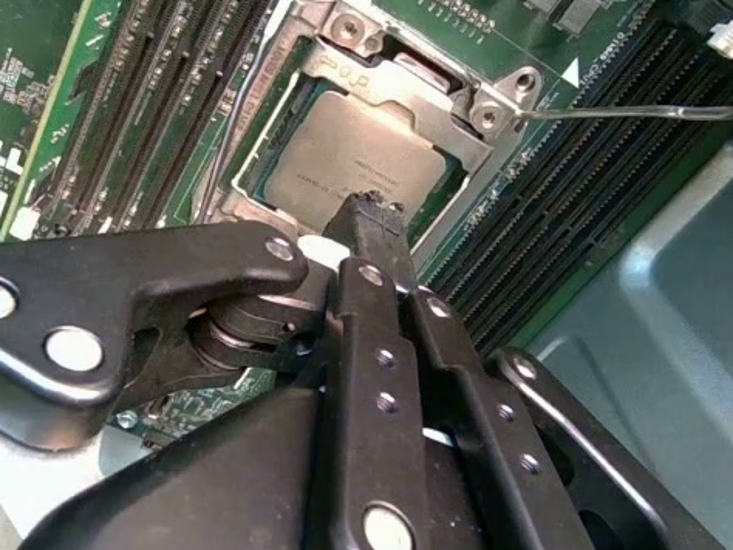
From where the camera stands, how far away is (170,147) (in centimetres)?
17.5

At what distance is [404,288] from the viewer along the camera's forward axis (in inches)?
5.14

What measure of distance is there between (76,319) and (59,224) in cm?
12.1

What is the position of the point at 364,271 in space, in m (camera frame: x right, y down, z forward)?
(-0.001, -0.001, 0.123)

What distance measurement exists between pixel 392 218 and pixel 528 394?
0.203 feet

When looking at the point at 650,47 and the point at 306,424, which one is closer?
the point at 306,424

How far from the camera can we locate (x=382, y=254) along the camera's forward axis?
139mm

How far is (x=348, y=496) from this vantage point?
65mm

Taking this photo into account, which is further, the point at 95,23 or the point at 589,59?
the point at 589,59

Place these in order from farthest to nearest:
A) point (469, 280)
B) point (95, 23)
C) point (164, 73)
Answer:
point (469, 280), point (164, 73), point (95, 23)

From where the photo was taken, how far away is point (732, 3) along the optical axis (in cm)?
16.3

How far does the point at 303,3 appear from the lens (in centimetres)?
15.8

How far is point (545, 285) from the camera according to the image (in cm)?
21.1

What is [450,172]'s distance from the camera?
0.607ft

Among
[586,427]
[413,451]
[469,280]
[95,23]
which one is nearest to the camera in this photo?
[413,451]

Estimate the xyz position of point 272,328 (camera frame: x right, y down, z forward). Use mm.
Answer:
(-17, 10, 110)

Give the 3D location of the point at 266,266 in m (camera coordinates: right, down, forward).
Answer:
(-0.017, -0.001, 0.105)

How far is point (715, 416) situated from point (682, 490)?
0.065ft

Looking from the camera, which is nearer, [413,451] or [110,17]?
[413,451]

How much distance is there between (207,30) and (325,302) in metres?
0.09

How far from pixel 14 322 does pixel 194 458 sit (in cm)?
2.5

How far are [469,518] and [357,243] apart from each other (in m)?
0.07

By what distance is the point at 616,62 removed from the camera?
173mm
